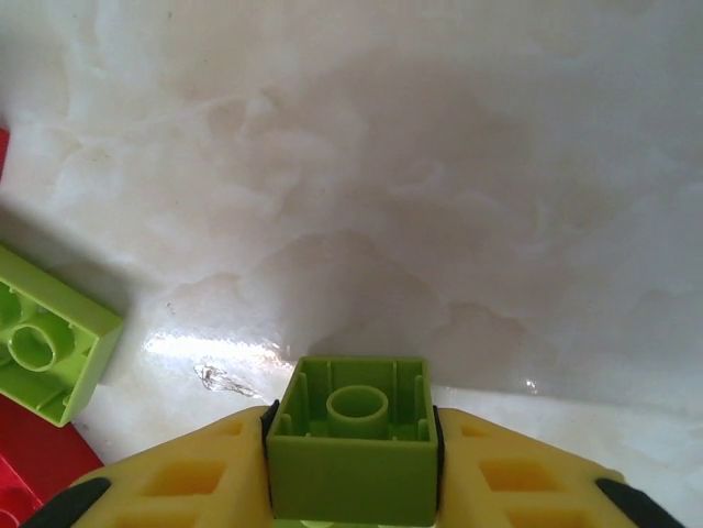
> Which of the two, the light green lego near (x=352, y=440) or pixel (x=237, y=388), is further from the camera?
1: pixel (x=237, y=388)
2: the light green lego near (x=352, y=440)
1: pixel (x=237, y=388)
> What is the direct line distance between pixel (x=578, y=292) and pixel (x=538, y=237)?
16 mm
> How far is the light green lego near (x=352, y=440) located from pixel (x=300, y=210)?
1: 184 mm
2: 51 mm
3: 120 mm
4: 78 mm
2: 51 mm
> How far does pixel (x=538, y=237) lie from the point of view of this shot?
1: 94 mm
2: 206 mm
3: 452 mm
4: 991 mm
1: 94 mm
